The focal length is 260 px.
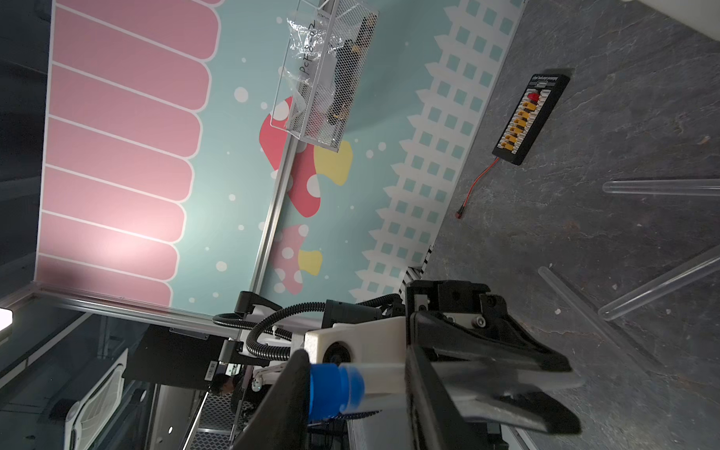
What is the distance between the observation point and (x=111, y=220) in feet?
2.07

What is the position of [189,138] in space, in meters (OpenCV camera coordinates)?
(-0.402, -0.189, 0.609)

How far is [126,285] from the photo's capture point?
2.221 feet

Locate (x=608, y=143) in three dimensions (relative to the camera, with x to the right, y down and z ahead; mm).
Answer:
(326, -100, 351)

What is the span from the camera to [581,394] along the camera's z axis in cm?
31.3

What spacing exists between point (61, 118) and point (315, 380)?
832 millimetres

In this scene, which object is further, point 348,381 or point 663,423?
point 663,423

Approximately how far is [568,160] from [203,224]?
76.4cm

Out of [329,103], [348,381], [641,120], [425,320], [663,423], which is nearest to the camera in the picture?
[348,381]

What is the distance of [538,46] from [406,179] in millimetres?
367

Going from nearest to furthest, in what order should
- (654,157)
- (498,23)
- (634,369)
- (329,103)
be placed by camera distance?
(634,369), (654,157), (329,103), (498,23)

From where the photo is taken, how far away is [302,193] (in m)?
0.69

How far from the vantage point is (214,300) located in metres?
0.72

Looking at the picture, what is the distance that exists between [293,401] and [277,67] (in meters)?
0.67

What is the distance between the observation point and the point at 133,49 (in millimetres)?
546

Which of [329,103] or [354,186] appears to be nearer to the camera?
[329,103]

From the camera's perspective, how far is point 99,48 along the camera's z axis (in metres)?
0.54

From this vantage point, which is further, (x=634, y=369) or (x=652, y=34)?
(x=652, y=34)

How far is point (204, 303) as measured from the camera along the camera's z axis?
72.2 centimetres

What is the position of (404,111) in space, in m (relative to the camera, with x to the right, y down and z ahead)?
(0.113, -0.271, 0.670)

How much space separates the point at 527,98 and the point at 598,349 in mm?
389

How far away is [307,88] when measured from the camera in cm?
53.8

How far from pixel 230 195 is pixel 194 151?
0.12 meters
